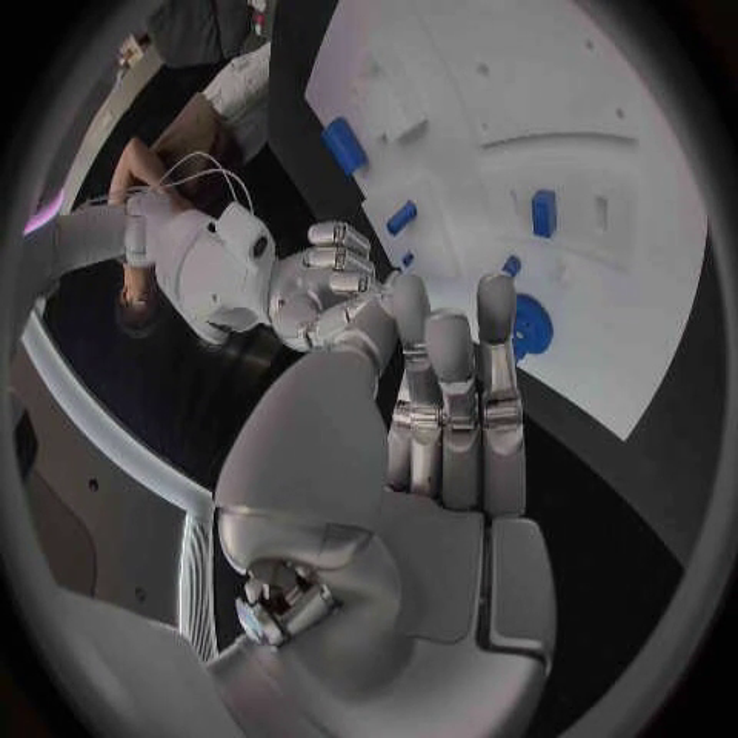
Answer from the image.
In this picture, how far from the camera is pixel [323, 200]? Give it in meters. 0.425 meters.
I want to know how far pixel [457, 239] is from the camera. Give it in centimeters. 19.9 centimeters.
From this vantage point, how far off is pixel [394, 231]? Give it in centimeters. 20.4 centimeters.
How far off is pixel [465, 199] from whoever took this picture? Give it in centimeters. 15.6 centimeters.
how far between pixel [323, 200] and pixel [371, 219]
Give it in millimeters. 211 millimeters.
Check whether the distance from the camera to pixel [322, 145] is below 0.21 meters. No.
